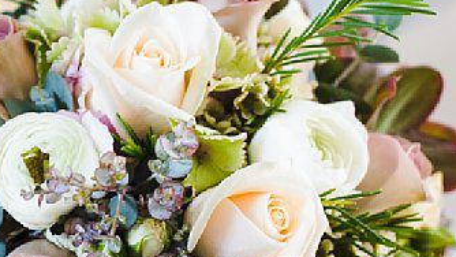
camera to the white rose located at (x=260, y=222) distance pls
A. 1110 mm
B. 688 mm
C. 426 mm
B. 688 mm
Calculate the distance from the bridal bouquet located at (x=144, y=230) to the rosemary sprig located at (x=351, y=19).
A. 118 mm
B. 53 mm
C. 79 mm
A. 118 mm
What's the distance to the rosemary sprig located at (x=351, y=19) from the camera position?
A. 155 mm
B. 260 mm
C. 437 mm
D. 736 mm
D. 736 mm
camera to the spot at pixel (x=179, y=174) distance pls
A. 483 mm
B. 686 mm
B. 686 mm
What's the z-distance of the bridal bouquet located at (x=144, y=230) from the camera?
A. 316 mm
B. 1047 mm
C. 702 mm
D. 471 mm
C. 702 mm
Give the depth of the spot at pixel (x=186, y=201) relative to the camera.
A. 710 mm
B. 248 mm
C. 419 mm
A. 710 mm
